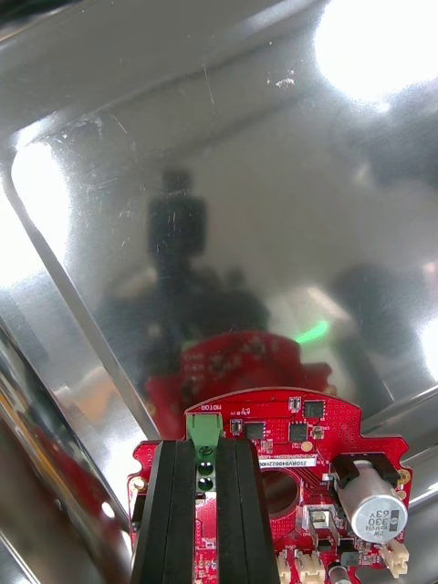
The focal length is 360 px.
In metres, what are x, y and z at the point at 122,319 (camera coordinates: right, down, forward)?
(-0.031, 0.013, 0.126)

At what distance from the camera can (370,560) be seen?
119 millimetres

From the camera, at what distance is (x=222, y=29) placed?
111 millimetres

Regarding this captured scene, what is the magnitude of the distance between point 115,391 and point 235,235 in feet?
0.234

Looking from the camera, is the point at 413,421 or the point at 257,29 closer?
the point at 257,29

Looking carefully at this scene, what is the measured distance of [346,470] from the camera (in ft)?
0.374

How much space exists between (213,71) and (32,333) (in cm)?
10.6

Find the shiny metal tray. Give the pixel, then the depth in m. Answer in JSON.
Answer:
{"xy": [227, 137], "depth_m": 0.118}

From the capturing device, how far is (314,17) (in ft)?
0.370

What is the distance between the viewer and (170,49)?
0.111 metres

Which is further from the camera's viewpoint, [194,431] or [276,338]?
[276,338]

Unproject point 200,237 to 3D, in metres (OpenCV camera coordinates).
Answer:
(-0.003, -0.016, 0.123)

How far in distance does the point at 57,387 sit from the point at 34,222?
5.9 centimetres

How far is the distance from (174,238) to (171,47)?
0.060m

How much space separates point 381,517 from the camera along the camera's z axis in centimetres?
10.5

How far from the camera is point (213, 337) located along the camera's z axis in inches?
5.13

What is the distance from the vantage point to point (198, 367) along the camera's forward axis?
0.132 m

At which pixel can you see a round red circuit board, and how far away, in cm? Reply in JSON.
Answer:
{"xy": [300, 439], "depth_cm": 11.9}
